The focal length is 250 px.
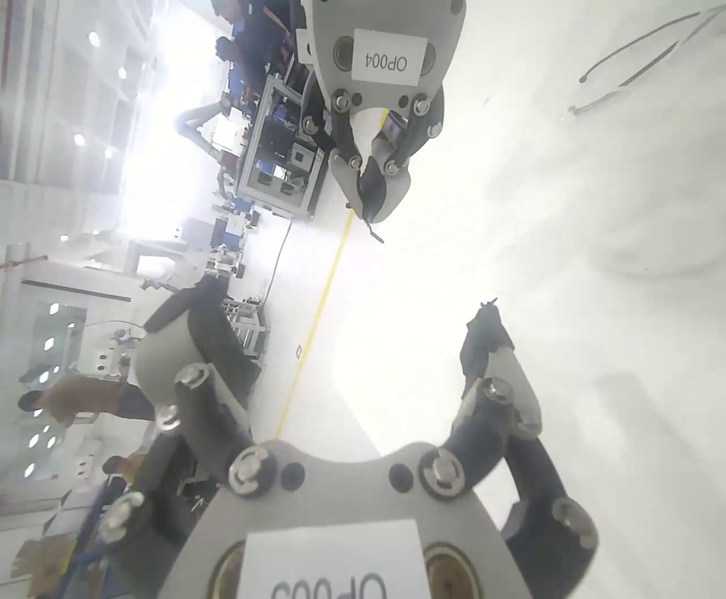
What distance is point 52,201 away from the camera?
16.094 feet

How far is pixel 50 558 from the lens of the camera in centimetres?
304.3

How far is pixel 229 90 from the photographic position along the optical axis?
9.817 feet

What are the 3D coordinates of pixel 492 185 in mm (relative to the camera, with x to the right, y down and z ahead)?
(178, -140, 315)

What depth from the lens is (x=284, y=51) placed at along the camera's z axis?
2.611 metres

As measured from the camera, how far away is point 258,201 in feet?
10.093

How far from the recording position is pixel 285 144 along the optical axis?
3.069 meters

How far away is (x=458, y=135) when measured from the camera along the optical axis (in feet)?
1.268

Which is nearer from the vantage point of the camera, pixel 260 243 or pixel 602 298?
pixel 602 298

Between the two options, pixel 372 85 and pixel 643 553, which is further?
pixel 643 553

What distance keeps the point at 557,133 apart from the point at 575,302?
18.0 centimetres

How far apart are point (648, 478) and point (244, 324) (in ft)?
13.058

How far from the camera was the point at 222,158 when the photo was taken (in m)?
3.044

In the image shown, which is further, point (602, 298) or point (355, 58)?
point (602, 298)

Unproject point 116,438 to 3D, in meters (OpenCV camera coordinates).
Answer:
(-3.979, 2.402, 4.332)

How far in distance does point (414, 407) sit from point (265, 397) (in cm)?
340.4

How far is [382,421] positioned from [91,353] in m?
5.872
